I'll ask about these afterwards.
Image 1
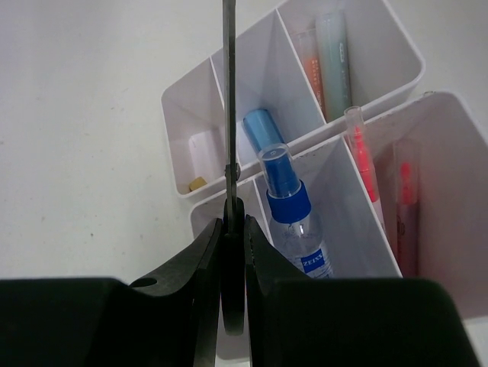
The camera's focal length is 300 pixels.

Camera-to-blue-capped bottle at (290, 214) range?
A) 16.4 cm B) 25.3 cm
A
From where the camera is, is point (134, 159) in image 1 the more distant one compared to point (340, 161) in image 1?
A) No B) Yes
B
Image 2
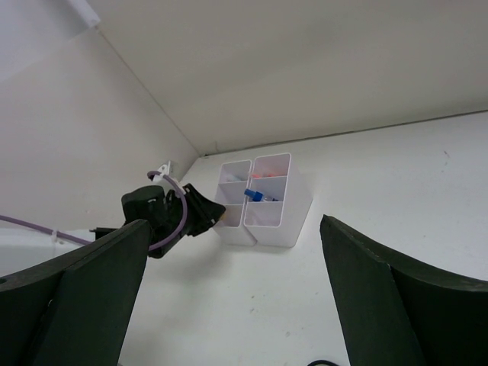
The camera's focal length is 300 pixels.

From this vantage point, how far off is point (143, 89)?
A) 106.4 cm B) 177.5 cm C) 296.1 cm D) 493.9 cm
A
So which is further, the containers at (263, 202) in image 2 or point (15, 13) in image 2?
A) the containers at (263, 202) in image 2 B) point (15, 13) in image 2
B
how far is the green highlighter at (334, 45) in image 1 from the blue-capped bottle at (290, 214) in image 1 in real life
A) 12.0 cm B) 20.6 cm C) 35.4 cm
A
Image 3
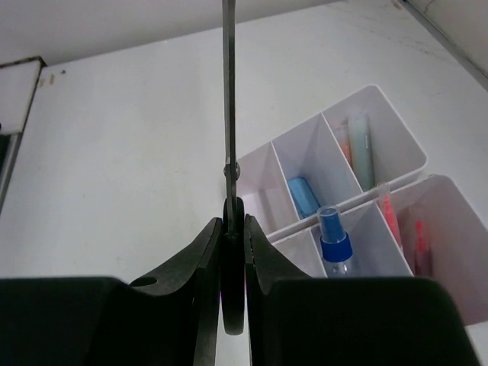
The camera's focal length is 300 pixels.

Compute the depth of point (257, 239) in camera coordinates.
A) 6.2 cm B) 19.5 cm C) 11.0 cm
C
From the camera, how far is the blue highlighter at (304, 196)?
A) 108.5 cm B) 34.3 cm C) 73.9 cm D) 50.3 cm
B
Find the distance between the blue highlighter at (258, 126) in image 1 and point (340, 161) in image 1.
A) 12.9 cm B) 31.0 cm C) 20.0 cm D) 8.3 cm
A
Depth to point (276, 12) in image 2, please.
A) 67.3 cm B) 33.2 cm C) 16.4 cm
A
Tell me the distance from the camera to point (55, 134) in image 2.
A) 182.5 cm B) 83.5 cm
B
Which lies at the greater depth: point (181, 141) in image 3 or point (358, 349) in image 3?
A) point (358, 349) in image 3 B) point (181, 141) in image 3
B
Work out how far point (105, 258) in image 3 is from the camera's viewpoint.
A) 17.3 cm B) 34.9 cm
B
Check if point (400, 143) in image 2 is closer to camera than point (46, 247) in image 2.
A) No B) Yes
A
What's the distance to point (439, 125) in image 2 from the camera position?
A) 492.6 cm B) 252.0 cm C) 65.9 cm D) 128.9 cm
C
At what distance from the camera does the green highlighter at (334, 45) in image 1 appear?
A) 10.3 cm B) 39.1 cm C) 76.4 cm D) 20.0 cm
D
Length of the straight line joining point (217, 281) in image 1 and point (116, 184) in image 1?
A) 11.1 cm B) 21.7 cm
B
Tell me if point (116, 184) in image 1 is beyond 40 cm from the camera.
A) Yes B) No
B
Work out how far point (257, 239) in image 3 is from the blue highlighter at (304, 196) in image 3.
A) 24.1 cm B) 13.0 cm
A
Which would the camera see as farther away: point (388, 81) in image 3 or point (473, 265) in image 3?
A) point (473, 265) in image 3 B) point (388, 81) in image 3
B
